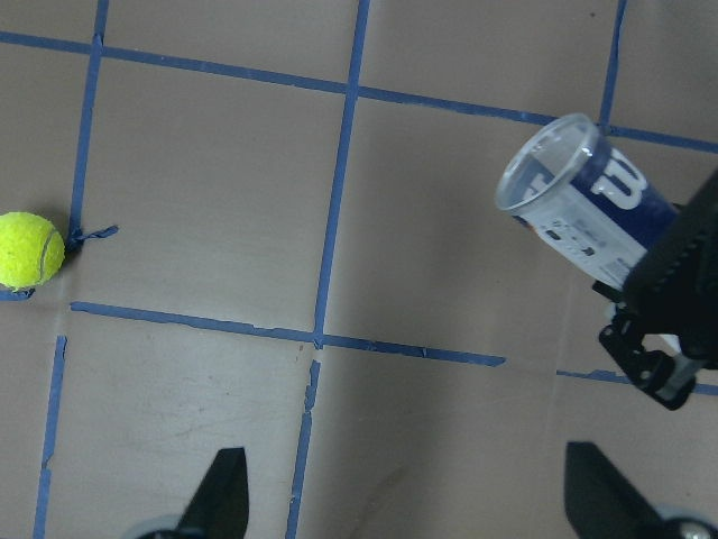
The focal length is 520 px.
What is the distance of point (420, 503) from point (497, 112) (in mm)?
390

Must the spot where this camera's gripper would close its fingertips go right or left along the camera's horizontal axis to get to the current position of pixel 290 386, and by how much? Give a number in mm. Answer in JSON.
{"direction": "left", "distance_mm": 84}

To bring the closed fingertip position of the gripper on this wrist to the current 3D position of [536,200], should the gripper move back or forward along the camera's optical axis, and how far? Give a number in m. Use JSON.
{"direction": "forward", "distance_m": 0.159}

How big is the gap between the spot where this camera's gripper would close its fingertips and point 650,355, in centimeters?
19.7

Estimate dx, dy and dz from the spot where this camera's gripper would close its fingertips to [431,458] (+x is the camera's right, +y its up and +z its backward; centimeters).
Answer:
(5.5, -12.9, -35.2)

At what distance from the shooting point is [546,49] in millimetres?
498

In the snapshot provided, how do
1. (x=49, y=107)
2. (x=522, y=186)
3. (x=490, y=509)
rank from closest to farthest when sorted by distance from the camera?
(x=522, y=186), (x=49, y=107), (x=490, y=509)

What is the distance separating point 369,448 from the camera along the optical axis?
51.0cm

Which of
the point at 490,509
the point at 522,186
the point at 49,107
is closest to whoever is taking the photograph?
the point at 522,186

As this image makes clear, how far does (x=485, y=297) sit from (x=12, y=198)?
0.458m

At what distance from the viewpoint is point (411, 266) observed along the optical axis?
0.503m

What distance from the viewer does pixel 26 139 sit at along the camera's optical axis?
18.98 inches

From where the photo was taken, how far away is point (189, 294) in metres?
0.496

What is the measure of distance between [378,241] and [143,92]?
0.857 feet

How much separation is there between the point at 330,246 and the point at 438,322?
5.06 inches

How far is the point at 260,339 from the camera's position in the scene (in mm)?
501

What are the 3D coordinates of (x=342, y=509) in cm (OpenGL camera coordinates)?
(-2.1, -23.8, -51.2)

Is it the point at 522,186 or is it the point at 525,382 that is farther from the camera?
the point at 525,382

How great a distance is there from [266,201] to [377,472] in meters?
0.286

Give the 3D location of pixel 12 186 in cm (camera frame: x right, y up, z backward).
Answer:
(-32.9, 7.6, -48.4)

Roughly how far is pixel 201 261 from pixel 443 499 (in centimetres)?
33.3

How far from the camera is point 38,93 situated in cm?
48.1

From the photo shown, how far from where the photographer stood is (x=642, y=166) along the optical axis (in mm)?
507

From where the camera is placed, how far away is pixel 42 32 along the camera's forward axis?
478 millimetres

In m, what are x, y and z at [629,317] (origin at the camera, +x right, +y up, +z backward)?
(0.160, -0.029, -0.311)

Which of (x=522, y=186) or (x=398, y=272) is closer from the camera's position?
(x=522, y=186)
